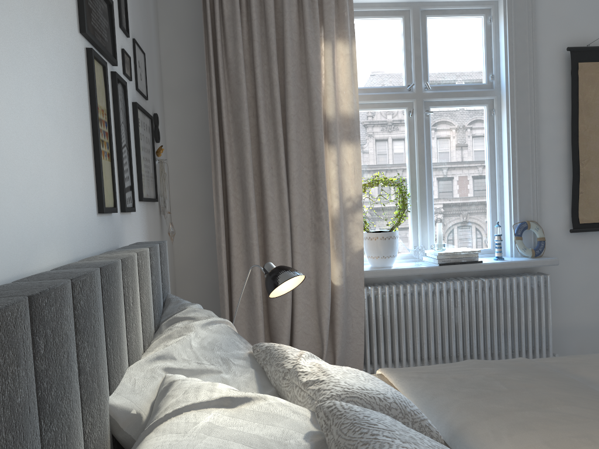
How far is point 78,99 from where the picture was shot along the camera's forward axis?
1470 millimetres

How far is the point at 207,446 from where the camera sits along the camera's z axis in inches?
35.9

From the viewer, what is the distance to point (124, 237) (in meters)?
1.92

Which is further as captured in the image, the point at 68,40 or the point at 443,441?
the point at 68,40

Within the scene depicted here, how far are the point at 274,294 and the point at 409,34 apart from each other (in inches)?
80.6

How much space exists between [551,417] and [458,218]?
2.20 meters

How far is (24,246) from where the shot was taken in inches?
42.3

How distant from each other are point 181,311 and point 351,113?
65.5 inches

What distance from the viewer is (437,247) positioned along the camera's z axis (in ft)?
10.2

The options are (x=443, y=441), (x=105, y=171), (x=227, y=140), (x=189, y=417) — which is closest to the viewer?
(x=189, y=417)

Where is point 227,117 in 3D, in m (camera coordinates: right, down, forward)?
(-0.39, -0.63, 2.80)

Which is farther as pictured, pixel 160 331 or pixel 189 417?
pixel 160 331

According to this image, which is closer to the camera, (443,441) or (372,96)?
(443,441)

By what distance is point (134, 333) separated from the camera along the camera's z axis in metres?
1.28

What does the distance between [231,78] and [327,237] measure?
100cm

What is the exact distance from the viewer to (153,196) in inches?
97.6

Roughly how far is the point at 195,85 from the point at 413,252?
1.67 m

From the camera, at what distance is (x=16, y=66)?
1083 millimetres

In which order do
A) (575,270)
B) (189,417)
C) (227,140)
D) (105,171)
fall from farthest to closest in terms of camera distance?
(575,270) → (227,140) → (105,171) → (189,417)

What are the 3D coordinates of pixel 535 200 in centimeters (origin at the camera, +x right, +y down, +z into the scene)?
(146, -21, 321)

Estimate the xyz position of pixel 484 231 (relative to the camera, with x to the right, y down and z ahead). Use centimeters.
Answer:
(119, -1, 334)

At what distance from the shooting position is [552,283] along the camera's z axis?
327cm

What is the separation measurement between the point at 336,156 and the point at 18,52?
1920 millimetres
